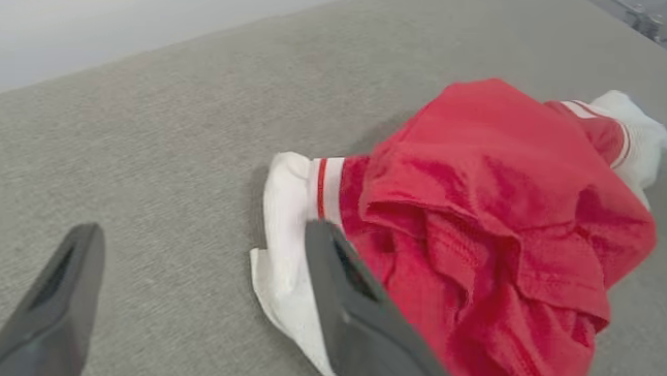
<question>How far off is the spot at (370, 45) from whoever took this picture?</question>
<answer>Approx. 0.469 m</answer>
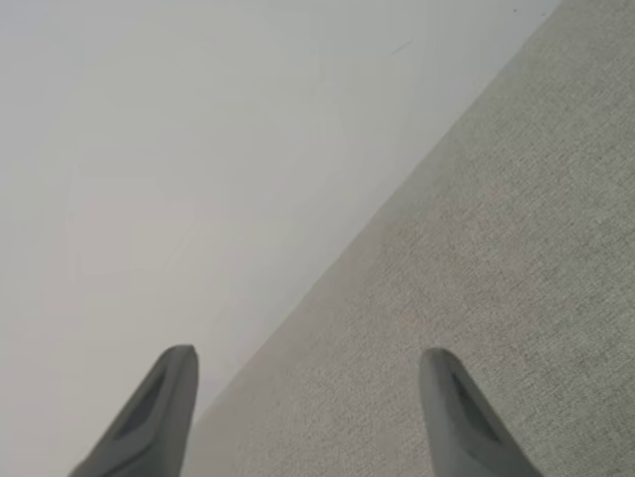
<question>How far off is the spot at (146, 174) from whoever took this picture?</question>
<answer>Approx. 0.580 m</answer>
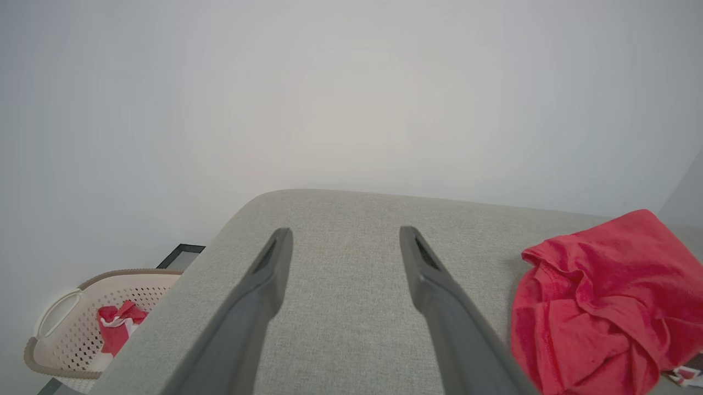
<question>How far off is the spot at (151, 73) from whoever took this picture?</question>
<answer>Approx. 0.580 m</answer>
